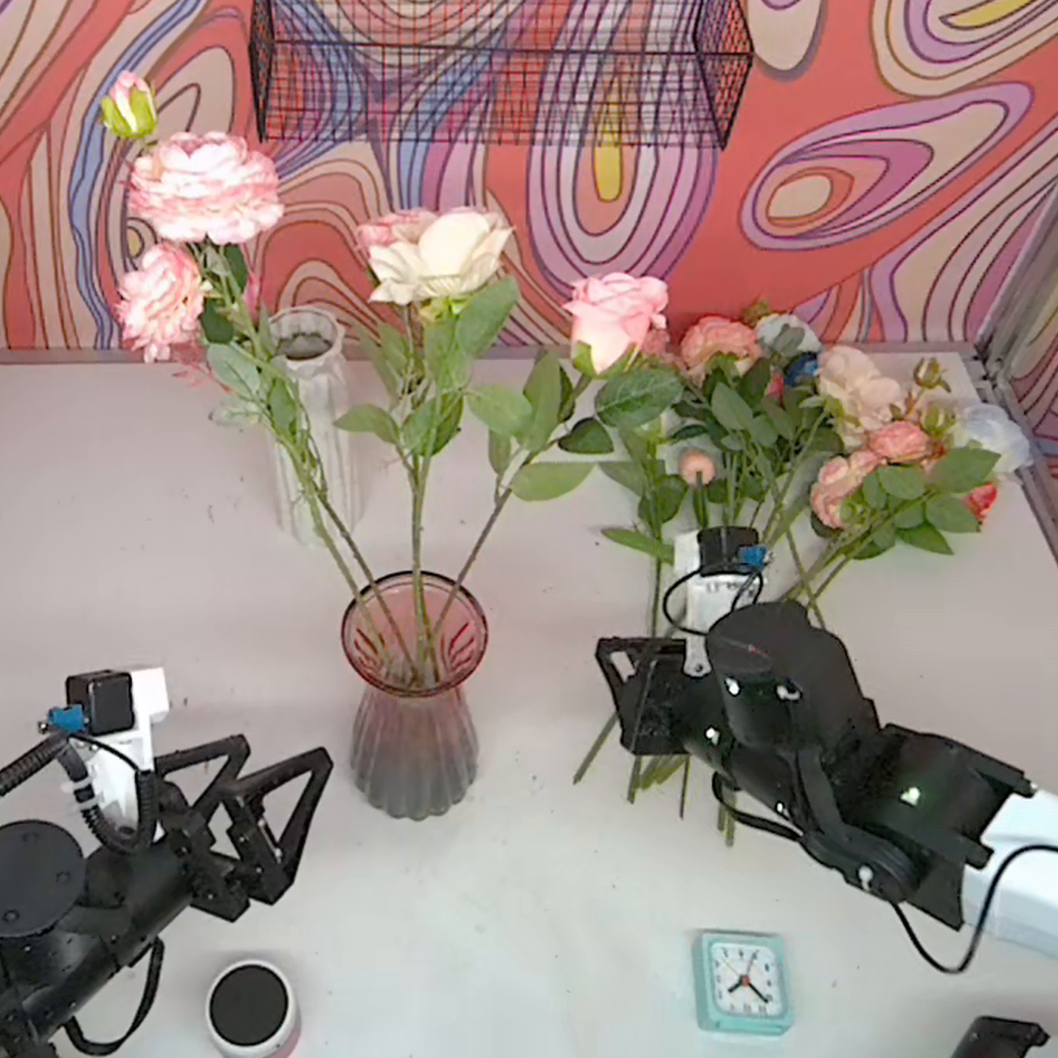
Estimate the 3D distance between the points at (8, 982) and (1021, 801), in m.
0.489
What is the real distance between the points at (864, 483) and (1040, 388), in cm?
32.7
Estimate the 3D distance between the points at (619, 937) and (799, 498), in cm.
45.4
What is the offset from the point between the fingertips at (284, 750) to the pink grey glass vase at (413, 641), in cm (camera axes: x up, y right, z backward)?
4.9, 7.9, -11.3
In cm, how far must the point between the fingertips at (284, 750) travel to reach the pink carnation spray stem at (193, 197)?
33.3
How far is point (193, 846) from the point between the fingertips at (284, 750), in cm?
11.2
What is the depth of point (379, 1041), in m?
0.799
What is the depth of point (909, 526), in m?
1.053
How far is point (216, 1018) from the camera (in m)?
0.753
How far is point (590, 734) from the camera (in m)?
0.949
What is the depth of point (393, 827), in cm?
89.9
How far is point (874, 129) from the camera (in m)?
1.084
